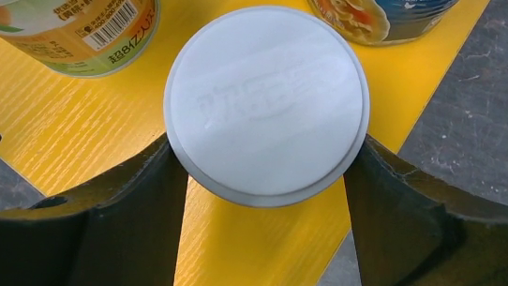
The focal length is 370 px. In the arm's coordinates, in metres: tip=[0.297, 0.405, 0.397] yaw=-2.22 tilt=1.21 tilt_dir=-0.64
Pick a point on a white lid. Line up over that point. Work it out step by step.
White lid: at (266, 98)
Spot straight below the gripper: (267, 136)
Offset right in the image ≈ 0.000 m
Offset up in the image ≈ 0.003 m
Image right, in the arm's axes = (cos(yaw), sin(yaw)) = (cos(-2.22), sin(-2.22)) = (-0.605, -0.797)
Image up, in the arm's axes = (-sin(yaw), cos(yaw)) = (0.797, -0.605)
Move = offset right × image right + offset up × image up = 0.000 × (-0.605, -0.797) + 0.003 × (0.797, -0.605) = (0.002, -0.002) m
Goal = tip + move = (0.297, 0.405) + (0.002, -0.002) = (0.299, 0.403) m
Distance to move = √(0.002² + (-0.002)²) = 0.003 m
Lined up before the move (within 0.02 m)? 0.003 < 0.02, so yes
